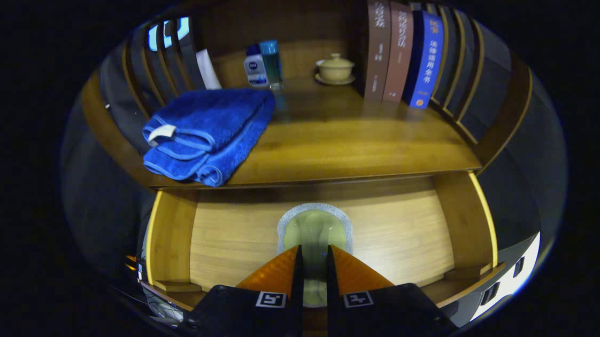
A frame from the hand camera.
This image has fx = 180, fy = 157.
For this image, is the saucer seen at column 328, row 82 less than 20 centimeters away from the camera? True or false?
False.
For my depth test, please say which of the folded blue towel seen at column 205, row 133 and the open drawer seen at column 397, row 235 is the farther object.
Looks like the open drawer.
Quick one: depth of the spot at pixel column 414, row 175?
The spot at pixel column 414, row 175 sits about 17.7 centimeters away.
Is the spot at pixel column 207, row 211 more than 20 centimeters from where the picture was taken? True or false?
True.
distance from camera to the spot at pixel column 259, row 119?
Roughly 24.6 centimeters from the viewpoint.
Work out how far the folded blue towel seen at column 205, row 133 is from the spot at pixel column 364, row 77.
Looks like 27.8 centimeters.
